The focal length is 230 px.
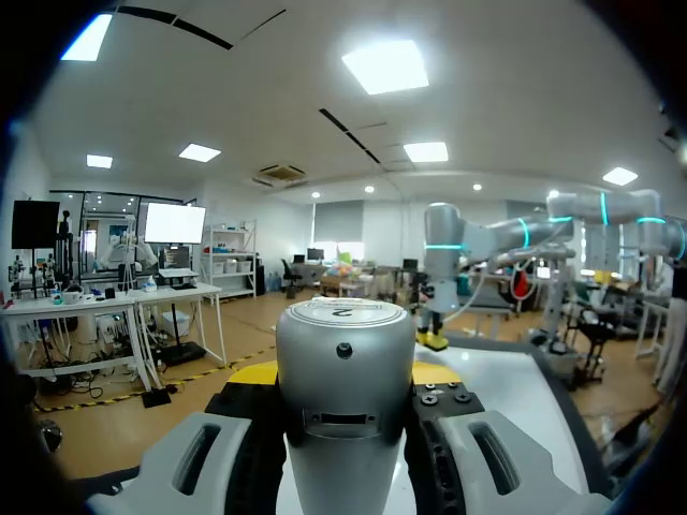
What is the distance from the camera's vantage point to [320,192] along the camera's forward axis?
512.5 centimetres

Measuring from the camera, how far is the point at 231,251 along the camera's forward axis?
421.9cm

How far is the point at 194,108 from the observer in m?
1.625

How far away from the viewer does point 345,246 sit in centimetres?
572.8

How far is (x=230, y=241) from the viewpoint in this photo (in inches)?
182.76

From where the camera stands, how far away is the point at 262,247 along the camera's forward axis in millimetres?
5338

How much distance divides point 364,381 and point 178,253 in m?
2.330

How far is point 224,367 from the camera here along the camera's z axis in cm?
173.2

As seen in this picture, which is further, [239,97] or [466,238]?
[239,97]

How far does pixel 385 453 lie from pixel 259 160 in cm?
410.5

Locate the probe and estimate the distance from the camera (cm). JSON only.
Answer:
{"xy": [344, 343], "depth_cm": 6.8}

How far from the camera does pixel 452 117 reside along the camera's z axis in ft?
6.469

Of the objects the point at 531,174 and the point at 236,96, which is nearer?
the point at 236,96

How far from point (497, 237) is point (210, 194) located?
5.095 m

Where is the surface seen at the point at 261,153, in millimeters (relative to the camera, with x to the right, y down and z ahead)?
(-1394, -1784, 3126)

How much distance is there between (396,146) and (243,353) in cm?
332.8

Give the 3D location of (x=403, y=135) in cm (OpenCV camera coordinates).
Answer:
(71.5, -171.6, 259.2)

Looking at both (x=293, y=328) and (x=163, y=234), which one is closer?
(x=293, y=328)
